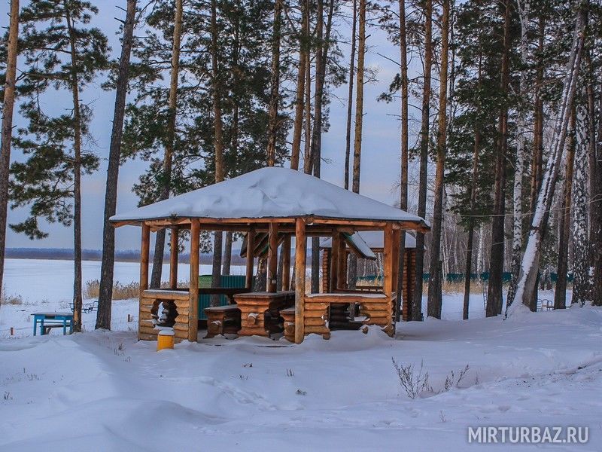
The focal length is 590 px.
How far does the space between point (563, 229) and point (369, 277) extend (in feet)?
98.8

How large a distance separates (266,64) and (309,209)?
10.6 metres

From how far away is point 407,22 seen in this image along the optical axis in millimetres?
19766

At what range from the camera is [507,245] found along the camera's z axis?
50.7 metres

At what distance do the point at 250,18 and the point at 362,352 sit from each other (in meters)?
12.0

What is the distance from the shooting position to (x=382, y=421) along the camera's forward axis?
5719mm

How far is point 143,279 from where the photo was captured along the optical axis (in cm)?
1247

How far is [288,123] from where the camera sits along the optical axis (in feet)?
75.2

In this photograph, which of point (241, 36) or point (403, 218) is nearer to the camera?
point (403, 218)

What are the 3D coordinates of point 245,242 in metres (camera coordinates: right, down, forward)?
(-1.87, 0.57, 20.03)

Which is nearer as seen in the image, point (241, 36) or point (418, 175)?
point (241, 36)

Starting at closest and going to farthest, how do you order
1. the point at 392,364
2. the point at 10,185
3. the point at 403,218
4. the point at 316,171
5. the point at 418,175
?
the point at 392,364, the point at 403,218, the point at 10,185, the point at 316,171, the point at 418,175

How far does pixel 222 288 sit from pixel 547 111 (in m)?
14.9

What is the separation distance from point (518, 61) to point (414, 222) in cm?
963

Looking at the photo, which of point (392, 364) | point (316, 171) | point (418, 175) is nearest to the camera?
point (392, 364)

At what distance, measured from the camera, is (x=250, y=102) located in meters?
20.2

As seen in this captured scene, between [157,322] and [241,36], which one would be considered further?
[241,36]

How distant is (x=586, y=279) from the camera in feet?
53.3

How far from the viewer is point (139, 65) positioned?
680 inches

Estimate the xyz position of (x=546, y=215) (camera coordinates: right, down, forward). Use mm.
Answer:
(6527, -290, 15734)

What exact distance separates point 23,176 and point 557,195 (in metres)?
23.9

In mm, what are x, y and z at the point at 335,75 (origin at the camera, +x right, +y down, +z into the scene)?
(1267, -5556, 21922)

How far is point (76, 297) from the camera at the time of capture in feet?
57.4
